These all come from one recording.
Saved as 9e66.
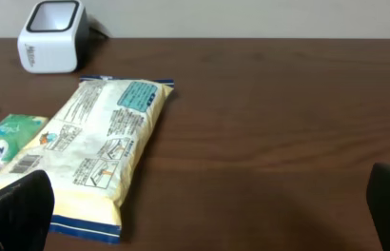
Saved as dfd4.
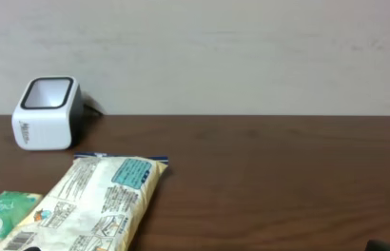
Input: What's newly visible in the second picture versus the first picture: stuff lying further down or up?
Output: up
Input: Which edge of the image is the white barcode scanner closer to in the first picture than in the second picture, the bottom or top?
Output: top
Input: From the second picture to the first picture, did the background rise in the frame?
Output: yes
